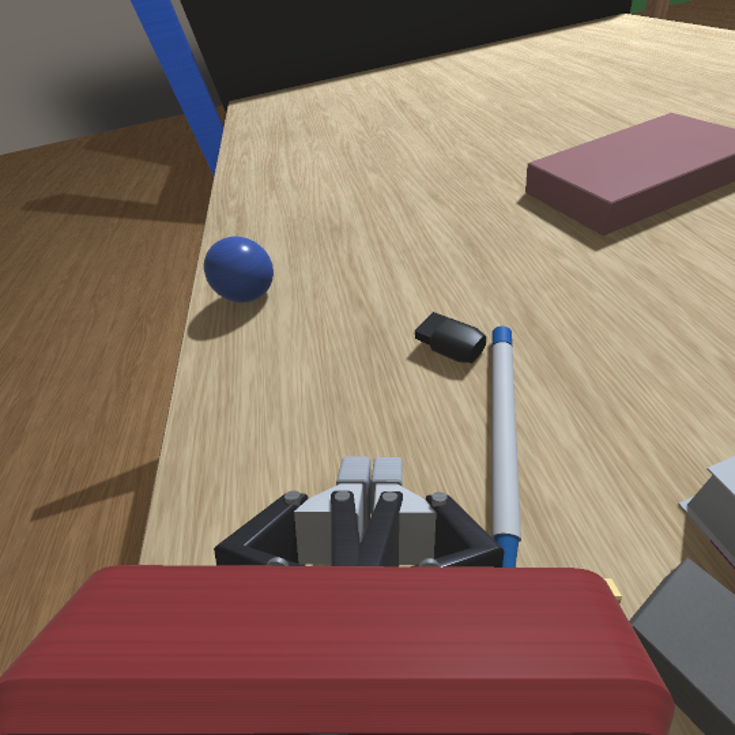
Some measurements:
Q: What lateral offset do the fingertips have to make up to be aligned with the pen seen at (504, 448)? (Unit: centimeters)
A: 5.0 centimeters right.
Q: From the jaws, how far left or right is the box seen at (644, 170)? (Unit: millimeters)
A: 169 millimeters right.
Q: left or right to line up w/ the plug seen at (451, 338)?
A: Right.
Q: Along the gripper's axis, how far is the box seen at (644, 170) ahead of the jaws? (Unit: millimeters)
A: Roughly 161 millimeters.
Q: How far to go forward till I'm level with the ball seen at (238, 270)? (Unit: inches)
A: Roughly 4.4 inches.
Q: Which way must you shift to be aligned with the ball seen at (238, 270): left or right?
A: Left.
